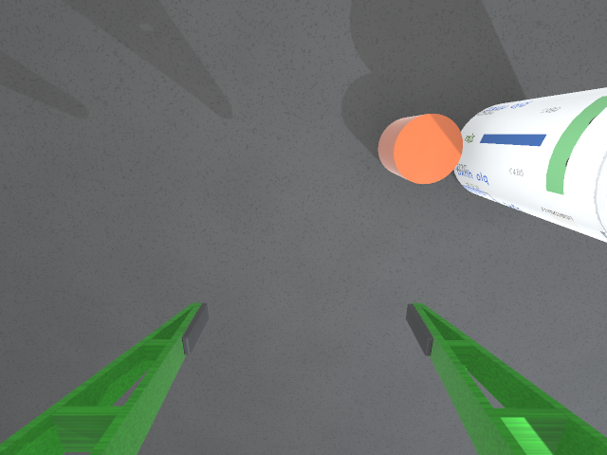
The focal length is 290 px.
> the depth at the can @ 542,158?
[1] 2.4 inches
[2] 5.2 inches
2
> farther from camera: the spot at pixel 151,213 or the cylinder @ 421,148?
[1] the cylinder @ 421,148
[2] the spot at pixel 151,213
2
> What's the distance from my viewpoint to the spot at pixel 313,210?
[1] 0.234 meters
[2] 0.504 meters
1
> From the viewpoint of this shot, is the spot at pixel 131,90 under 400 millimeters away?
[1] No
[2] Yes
2
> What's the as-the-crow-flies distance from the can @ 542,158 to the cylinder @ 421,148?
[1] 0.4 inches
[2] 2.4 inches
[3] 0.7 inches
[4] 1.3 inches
2
